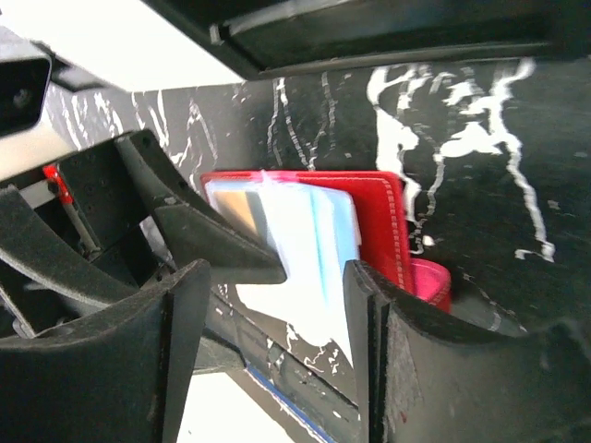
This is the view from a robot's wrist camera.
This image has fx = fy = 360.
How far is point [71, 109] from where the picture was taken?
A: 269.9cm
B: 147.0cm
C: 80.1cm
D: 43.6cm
D: 43.6cm
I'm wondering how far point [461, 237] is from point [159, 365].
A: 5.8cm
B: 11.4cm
B: 11.4cm
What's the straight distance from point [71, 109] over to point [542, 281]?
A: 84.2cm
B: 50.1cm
B: 50.1cm
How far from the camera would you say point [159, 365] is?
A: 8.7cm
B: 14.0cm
A: 8.7cm
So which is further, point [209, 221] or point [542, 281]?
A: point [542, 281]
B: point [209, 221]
B: point [209, 221]
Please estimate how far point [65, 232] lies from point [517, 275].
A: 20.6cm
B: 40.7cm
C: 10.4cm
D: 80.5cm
A: 20.6cm
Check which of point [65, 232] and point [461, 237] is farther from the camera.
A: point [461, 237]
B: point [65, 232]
B: point [65, 232]
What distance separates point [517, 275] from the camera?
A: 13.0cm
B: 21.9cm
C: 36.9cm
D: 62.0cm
A: 13.0cm
